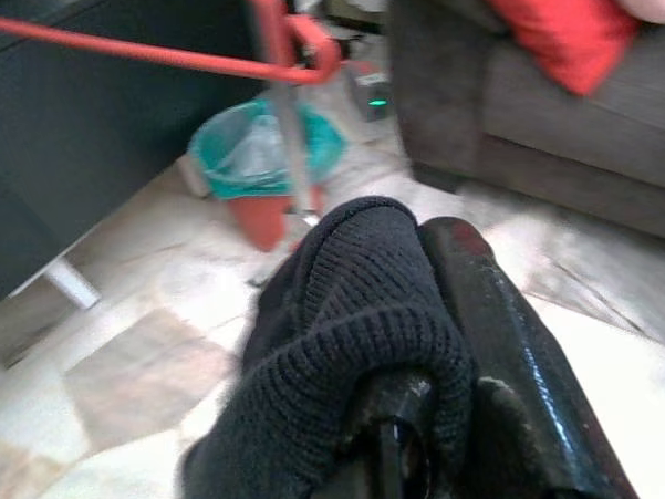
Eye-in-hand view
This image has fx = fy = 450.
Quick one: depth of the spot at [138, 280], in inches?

40.7 in from the camera.

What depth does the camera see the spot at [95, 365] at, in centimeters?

The depth is 90.9 cm.

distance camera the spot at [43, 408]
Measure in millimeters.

866 mm.

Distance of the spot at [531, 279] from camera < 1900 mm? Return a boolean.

true

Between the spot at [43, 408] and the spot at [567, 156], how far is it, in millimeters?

Estimated: 1090 mm.

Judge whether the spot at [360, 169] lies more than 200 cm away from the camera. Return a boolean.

false

